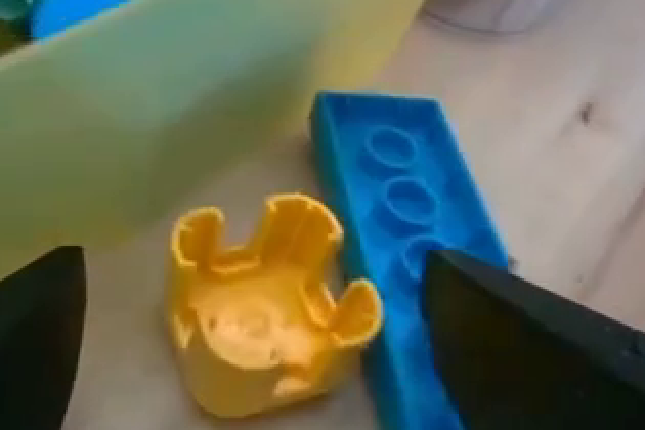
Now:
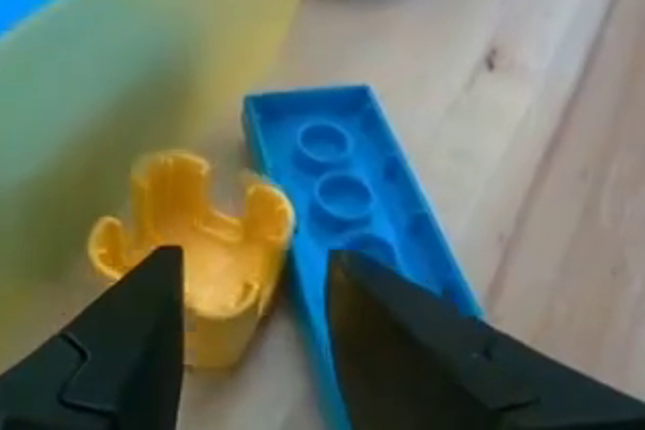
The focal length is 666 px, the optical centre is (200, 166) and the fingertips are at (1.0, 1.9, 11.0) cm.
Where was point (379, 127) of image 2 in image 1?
[446, 143]
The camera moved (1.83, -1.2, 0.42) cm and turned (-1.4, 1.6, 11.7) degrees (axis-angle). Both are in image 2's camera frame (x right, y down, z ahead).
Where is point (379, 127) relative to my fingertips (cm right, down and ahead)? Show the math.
In image 1: (446, 143)
Lens distortion: small
With the camera's turn undone = (446, 143) rotated by (1.4, -1.6, -11.7) degrees = (414, 80)
Parallax in y = 80 - 127 = -47 px
Pixels from centre = 80 - 166 = -86 px
Depth = (focal length * move down - pixels from centre * move ahead) / parallax = (666 * (-1.2) - (-86) * 0.42) / (-47) = (-799.2 - (-36.12)) / (-47) = -763.08 / (-47) = 16.2 cm
Right of the camera = (x - centre x) * depth / focal length = (379 - 200) * 16.2 / 666 = 4.4 cm
Down from the camera = (y - centre y) * depth / focal length = (127 - 166) * 16.2 / 666 = -0.9 cm
Offset = (right, down, depth) - fingertips = (4.4, -0.9, 16.2) - (1.0, 1.9, 11.0) = (3.4, -2.8, 5.2) cm
Would the fingertips close on that exact spot? no
